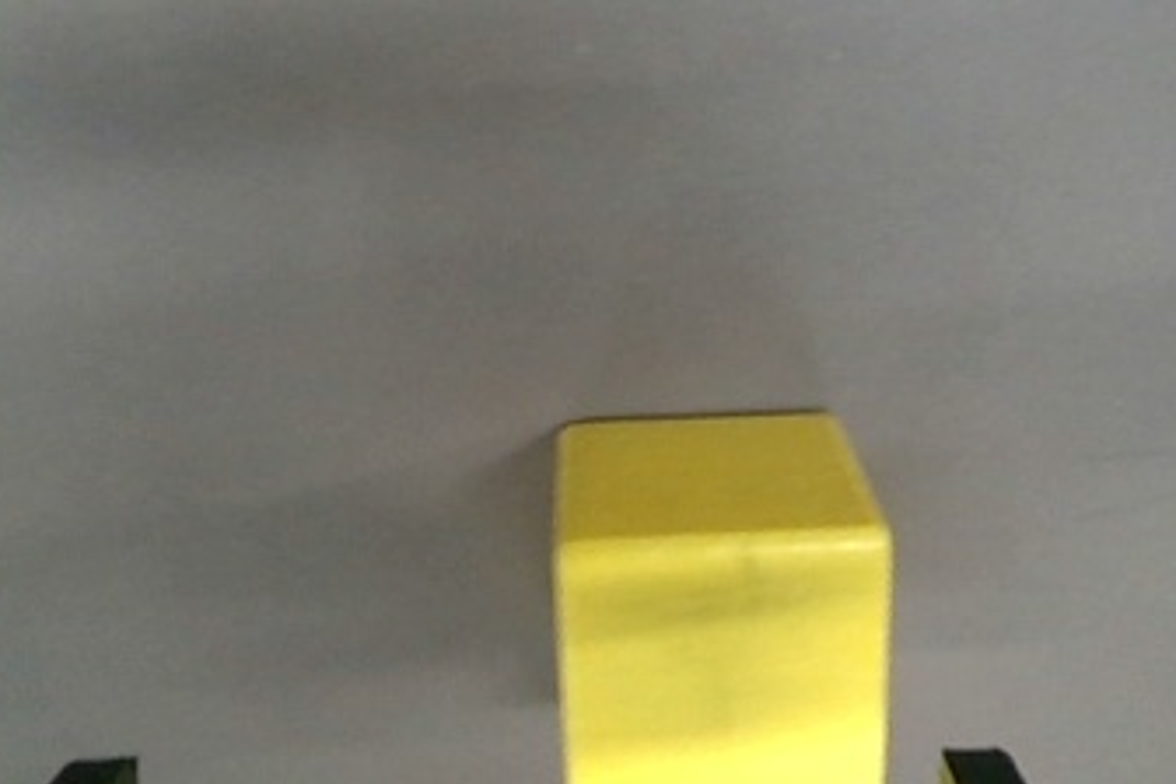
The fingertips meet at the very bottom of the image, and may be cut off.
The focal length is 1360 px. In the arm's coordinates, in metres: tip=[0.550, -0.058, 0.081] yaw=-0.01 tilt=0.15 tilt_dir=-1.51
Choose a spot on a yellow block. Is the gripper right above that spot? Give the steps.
Yellow block: pixel (719, 544)
Where the gripper would land: (553, 609)
Offset right in the image ≈ 0.025 m
Offset up in the image ≈ 0.010 m
Image right, in the arm's axes = (cos(yaw), sin(yaw)) = (cos(-0.01), sin(-0.01)) = (1.000, -0.010)
Image up, in the arm's axes = (-sin(yaw), cos(yaw)) = (0.010, 1.000)
Move = offset right × image right + offset up × image up = 0.025 × (1.000, -0.010) + 0.010 × (0.010, 1.000) = (0.025, 0.010) m
New position = tip + move = (0.550, -0.058) + (0.025, 0.010) = (0.575, -0.048) m
Length of the move = √(0.025² + 0.010²) = 0.027 m
Lined up (within 0.02 m)? 0.027 ≥ 0.02, so no
